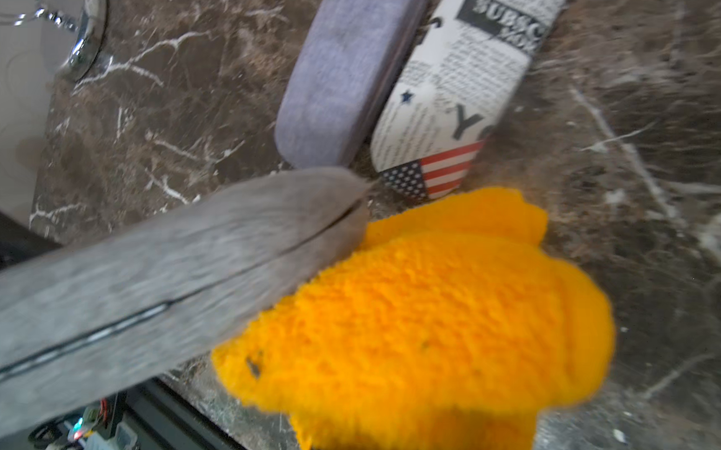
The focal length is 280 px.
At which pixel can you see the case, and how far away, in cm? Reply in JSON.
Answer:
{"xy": [147, 278], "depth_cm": 6.2}

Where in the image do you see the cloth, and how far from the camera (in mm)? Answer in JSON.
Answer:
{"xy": [431, 313], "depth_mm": 51}

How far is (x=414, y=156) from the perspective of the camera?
0.523 ft

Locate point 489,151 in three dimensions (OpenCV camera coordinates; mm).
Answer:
(81, -43, 171)

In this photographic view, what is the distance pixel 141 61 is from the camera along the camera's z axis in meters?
0.361

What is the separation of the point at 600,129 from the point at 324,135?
16.1 centimetres

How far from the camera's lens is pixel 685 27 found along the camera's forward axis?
133 millimetres

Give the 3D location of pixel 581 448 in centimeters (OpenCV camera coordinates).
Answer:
(11.7, 11.0, 14.3)

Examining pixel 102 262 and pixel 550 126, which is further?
pixel 550 126

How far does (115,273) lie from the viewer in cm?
6.3

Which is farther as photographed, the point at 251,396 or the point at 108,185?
the point at 108,185

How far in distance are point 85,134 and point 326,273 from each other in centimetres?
53.1

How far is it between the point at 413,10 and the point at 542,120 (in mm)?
104

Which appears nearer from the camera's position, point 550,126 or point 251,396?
point 251,396

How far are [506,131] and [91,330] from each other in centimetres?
19.5

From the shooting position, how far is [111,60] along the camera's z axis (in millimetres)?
395

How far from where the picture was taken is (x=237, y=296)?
6.3 centimetres

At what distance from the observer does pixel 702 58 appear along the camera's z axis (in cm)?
12.9

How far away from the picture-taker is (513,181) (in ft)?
0.539
